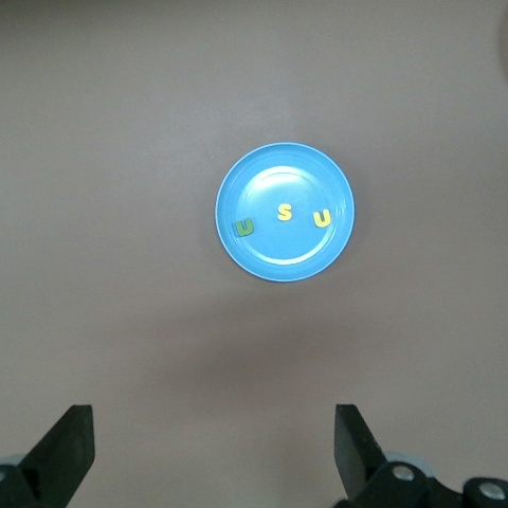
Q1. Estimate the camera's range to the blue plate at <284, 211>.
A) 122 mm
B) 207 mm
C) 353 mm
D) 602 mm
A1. D

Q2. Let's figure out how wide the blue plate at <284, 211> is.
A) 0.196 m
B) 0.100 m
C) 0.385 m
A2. A

